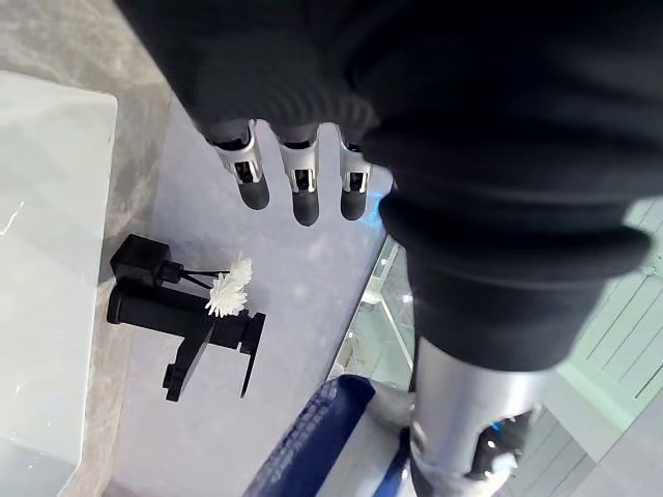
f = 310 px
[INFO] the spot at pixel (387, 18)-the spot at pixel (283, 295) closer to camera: spot at pixel (387, 18)
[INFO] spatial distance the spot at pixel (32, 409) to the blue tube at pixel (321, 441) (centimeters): 43.9
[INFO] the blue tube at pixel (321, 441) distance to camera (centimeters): 7.1
